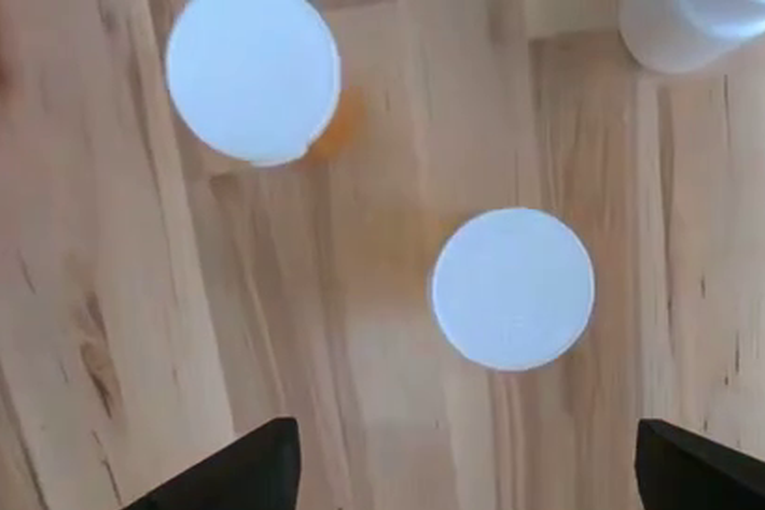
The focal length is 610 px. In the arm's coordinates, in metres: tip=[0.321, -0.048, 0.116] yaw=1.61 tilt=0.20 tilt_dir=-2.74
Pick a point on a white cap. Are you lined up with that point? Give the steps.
White cap: pixel (514, 273)
Where the gripper would land: (470, 368)
Gap right in the image ≈ 0.011 m
Gap up in the image ≈ 0.026 m
Image right, in the arm's axes = (cos(yaw), sin(yaw)) = (cos(1.61), sin(1.61)) = (-0.039, 0.999)
Image up, in the arm's axes = (-sin(yaw), cos(yaw)) = (-0.999, -0.039)
Move = gap right · image right + gap up · image up = 0.011 · (-0.039, 0.999) + 0.026 · (-0.999, -0.039) = (-0.026, 0.010) m
Target = tip + move = (0.321, -0.048) + (-0.026, 0.010) = (0.295, -0.038) m
Length of the move = √((-0.026)² + 0.010²) = 0.028 m
Lined up (within 0.02 m)? 0.028 ≥ 0.02, so no
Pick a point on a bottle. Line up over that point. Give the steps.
Bottle: pixel (680, 34)
Where the gripper would land: (470, 368)
Gap right in the image ≈ 0.060 m
Gap up in the image ≈ 0.093 m
Image right, in the arm's axes = (cos(yaw), sin(yaw)) = (cos(1.61), sin(1.61)) = (-0.039, 0.999)
Image up, in the arm's axes = (-sin(yaw), cos(yaw)) = (-0.999, -0.039)
Move = gap right · image right + gap up · image up = 0.060 · (-0.039, 0.999) + 0.093 · (-0.999, -0.039) = (-0.095, 0.056) m
Target = tip + move = (0.321, -0.048) + (-0.095, 0.056) = (0.226, 0.008) m
Length of the move = √((-0.095)² + 0.056²) = 0.110 m
Lined up to begin with (within 0.02 m)? 0.110 ≥ 0.02, so no
